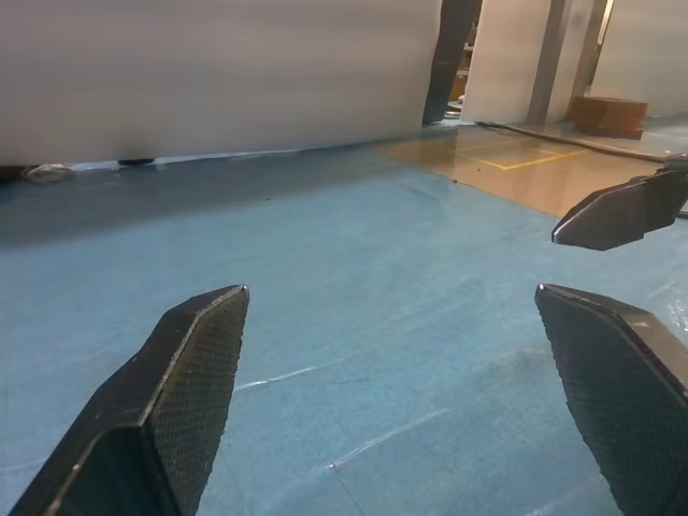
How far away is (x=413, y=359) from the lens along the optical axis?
0.237 meters

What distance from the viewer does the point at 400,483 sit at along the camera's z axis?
0.169 metres

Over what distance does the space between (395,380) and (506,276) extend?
14.8 centimetres

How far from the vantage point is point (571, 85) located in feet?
2.917

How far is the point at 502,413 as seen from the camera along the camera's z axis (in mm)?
203

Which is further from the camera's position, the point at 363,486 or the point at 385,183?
the point at 385,183

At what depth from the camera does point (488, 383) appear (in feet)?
0.724

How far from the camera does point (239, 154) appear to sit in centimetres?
64.6

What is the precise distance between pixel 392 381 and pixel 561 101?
90.5cm

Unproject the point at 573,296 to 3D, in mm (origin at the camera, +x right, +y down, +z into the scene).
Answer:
(47, 7, 87)

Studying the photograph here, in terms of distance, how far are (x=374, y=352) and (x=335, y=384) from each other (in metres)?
0.034

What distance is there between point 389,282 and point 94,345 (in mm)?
195

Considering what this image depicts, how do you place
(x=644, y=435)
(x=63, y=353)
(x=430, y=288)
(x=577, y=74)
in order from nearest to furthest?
(x=644, y=435), (x=63, y=353), (x=430, y=288), (x=577, y=74)

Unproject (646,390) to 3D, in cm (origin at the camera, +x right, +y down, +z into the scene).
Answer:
(4.7, 2.0, 6.6)

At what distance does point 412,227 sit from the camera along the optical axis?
406 millimetres

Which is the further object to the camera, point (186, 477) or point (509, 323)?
point (509, 323)

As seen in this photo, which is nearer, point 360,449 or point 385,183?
point 360,449

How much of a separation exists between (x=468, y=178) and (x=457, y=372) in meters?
0.378

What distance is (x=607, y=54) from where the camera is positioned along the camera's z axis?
87.7cm

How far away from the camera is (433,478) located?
0.563ft

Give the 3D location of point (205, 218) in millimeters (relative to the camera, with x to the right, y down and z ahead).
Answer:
(-136, -43, 420)

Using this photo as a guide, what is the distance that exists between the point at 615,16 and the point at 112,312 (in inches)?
41.14

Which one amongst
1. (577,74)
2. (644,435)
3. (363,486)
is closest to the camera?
(644,435)
